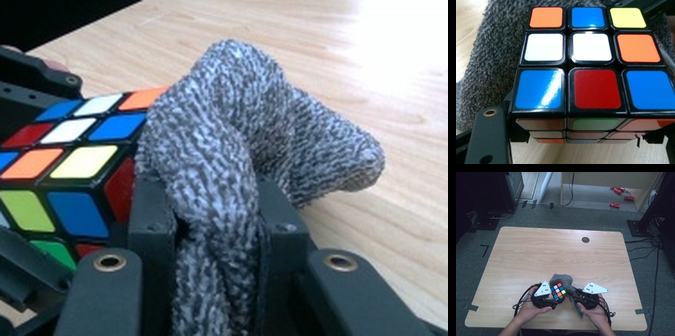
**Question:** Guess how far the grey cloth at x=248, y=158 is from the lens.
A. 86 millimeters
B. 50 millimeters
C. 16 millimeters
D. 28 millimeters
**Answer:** A. 86 millimeters

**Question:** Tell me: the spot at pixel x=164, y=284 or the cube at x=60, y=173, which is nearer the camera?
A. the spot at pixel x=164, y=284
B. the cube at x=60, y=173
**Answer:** A. the spot at pixel x=164, y=284

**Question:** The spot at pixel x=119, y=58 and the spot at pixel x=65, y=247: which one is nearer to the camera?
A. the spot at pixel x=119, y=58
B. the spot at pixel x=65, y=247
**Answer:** B. the spot at pixel x=65, y=247

